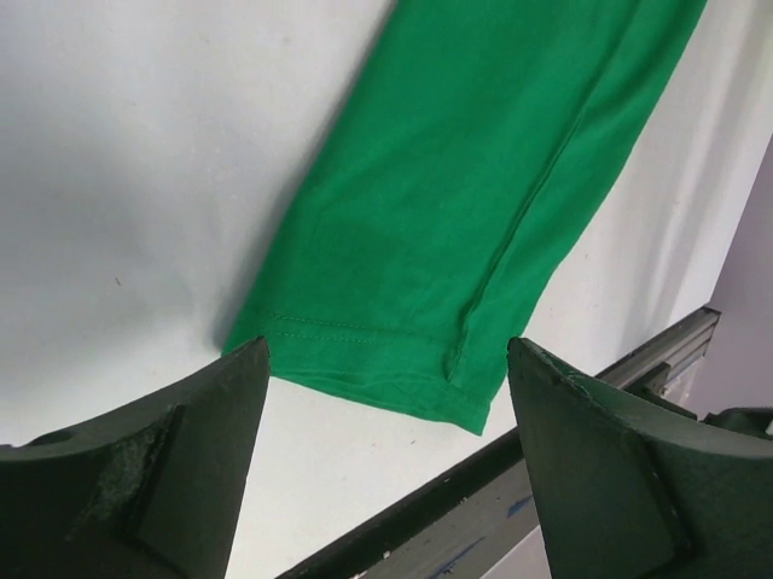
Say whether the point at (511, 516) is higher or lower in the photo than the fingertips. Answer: lower
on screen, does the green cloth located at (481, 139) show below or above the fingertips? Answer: above
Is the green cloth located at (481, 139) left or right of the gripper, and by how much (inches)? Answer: 1.8 inches to the right
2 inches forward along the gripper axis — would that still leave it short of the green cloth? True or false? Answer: true
